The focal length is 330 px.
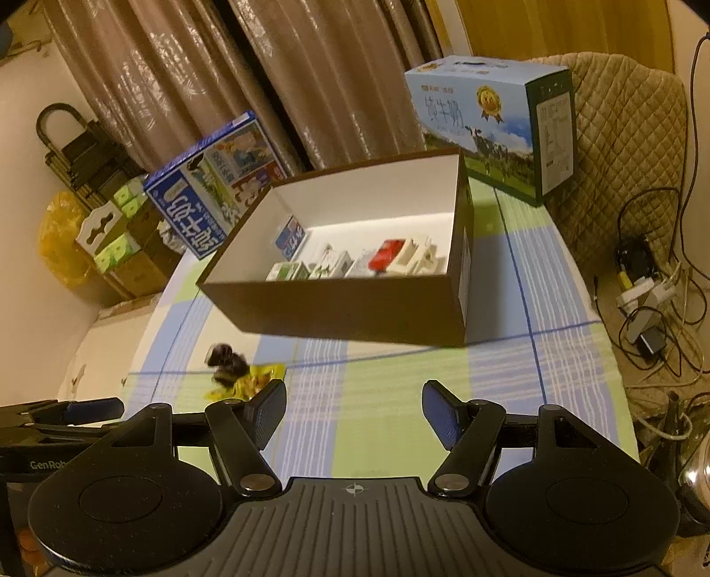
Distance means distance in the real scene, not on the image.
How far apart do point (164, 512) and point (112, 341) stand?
1622mm

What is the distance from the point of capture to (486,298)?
0.385 meters

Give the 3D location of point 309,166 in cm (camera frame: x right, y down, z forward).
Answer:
(-23.5, -73.2, 161.2)

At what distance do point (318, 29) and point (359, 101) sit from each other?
402 millimetres

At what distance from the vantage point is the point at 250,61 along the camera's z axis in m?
1.175

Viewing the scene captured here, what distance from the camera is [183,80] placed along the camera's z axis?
1.203 m

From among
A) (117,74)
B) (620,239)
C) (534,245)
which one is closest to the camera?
(534,245)

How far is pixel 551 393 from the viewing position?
28.3 cm

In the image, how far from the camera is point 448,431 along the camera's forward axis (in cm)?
9.7

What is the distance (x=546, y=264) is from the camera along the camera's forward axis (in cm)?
37.9

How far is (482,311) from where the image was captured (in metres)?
0.376

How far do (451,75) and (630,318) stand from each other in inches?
24.42

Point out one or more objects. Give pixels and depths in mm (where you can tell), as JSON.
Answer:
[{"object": "dark blue milk carton case", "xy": [213, 195], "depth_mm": 628}, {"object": "yellow snack bag", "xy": [252, 381]}, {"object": "brown box", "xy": [337, 310], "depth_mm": 367}, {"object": "red packet", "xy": [387, 254], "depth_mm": 460}, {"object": "quilted chair", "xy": [629, 147]}, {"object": "light blue milk case", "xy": [493, 119], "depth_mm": 396}]

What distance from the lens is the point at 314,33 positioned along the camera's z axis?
1038mm

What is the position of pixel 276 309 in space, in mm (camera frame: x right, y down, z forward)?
(-98, 2, 407)

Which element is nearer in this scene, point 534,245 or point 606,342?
point 606,342

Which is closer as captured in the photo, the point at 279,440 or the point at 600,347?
the point at 600,347

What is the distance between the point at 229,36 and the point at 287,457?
1631 millimetres
